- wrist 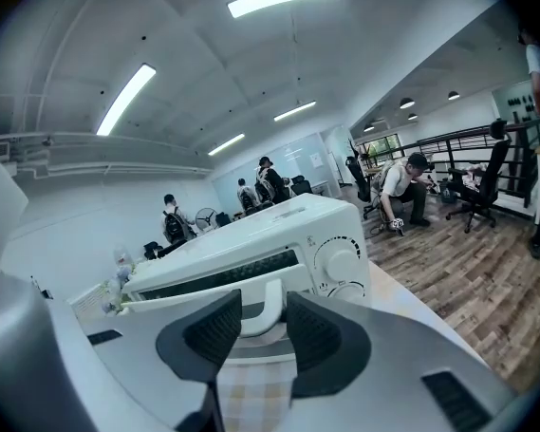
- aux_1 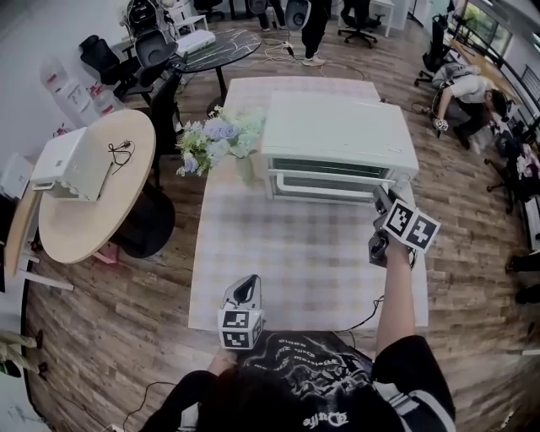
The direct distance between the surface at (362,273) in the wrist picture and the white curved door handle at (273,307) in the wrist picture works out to 4.1 in.
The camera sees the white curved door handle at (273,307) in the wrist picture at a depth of 4.2 in.
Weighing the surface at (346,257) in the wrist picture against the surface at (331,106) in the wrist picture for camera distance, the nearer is the surface at (346,257) in the wrist picture.
